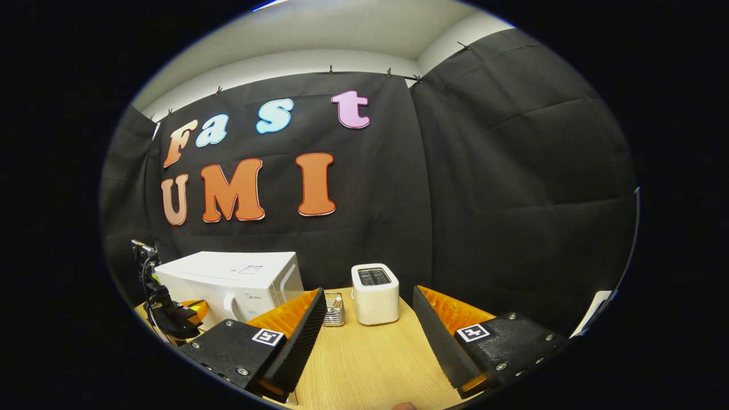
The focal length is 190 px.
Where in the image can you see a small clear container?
(334, 310)

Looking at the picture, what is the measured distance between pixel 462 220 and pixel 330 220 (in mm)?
549

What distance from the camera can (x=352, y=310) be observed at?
19.24 inches

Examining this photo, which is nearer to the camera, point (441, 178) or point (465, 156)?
point (465, 156)

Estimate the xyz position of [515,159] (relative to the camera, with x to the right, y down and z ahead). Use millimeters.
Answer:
(528, -201, 460)

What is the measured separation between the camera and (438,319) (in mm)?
86

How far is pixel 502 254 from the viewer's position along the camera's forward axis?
50.3 centimetres

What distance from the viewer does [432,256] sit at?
32.37 inches

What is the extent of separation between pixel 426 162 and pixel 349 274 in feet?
2.344

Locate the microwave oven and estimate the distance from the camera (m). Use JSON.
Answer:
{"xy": [227, 279], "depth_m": 0.257}

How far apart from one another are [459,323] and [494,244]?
0.628 meters

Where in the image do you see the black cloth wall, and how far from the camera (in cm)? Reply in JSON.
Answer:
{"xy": [484, 199], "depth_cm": 59.0}

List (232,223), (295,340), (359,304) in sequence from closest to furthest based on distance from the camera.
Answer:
(295,340) → (359,304) → (232,223)

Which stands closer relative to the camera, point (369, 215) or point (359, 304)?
point (359, 304)

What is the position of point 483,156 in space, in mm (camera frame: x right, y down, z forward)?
(464, -234, 581)

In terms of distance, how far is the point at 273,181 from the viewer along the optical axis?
26.59 inches

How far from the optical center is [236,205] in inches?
24.92

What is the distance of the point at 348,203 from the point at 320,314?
64.0cm

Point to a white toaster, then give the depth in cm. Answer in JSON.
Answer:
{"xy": [375, 294], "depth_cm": 40.0}

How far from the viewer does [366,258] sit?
2.474ft

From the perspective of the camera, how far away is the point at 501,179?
0.520 m
